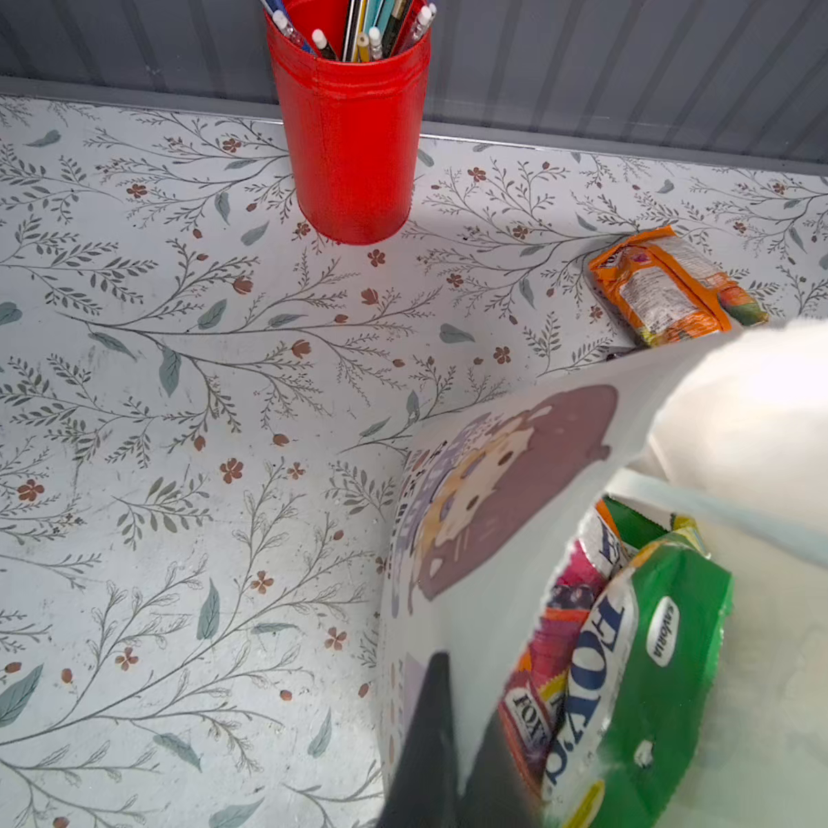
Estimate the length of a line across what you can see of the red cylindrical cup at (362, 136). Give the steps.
Real size ≈ 9.9 cm
Endpoints: (285, 130), (418, 142)
Apparent size = √((418 - 285)² + (142 - 130)²) = 134 px
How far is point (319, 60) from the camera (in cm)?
28.3
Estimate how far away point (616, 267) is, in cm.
43.9
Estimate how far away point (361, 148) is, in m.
0.34
